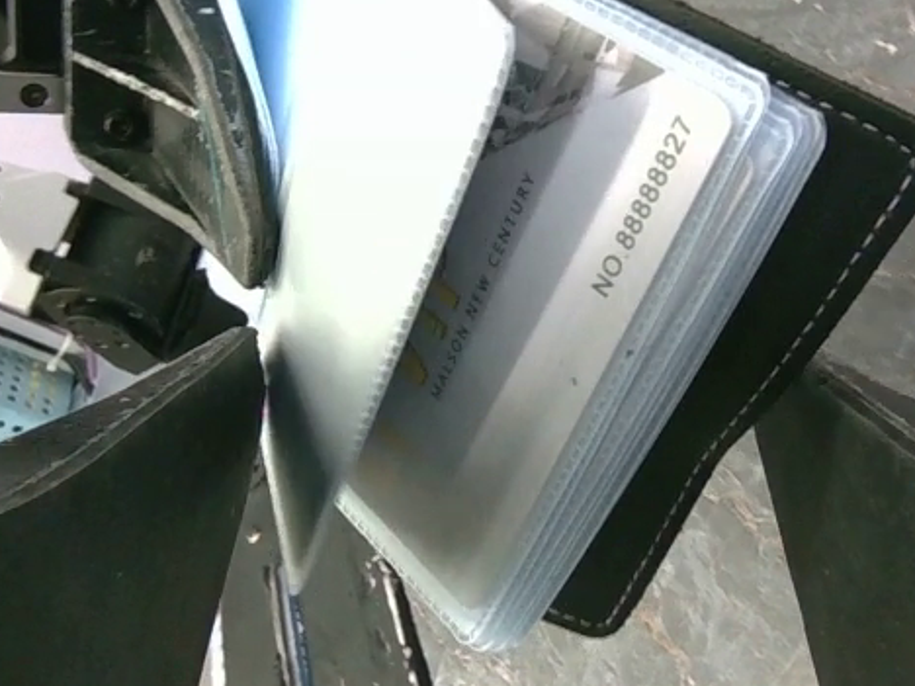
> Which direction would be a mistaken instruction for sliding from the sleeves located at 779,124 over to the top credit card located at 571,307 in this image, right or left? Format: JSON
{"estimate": "right"}
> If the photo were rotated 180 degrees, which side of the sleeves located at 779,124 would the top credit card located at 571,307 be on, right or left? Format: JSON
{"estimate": "right"}
